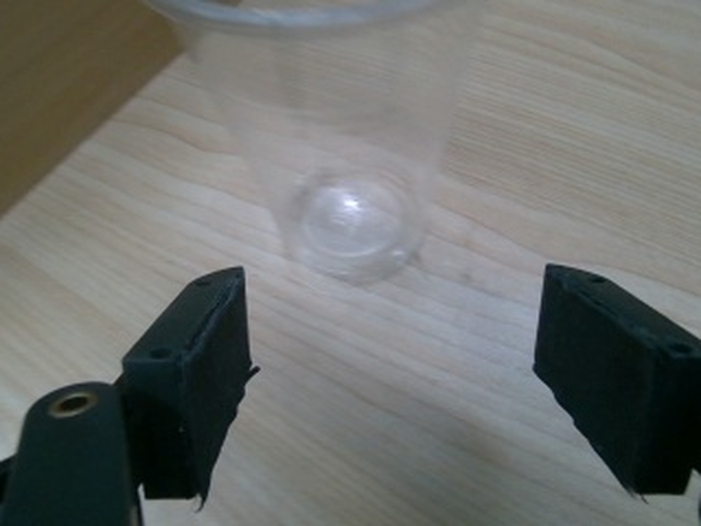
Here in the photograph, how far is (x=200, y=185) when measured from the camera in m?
0.176

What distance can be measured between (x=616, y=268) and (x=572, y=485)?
0.225 ft

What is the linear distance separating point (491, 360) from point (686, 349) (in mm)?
73

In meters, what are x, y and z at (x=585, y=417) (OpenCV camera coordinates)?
(0.041, 0.027, 0.083)

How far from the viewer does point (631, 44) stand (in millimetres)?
202

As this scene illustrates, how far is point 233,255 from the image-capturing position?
160 millimetres

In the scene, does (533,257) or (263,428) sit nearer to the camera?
(263,428)

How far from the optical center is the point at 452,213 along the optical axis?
0.164 metres

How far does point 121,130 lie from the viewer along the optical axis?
0.193 metres

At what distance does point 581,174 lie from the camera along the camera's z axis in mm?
169

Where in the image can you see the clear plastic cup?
(336, 143)

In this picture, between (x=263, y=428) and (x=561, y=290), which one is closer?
(x=561, y=290)

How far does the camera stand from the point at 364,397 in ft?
0.441

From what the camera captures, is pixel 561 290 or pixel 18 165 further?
pixel 18 165

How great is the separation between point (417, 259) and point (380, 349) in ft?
0.109

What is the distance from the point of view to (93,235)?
6.58 inches

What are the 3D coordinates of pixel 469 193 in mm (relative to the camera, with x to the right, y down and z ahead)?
(42, -24, 168)

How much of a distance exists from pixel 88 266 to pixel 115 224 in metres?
0.018
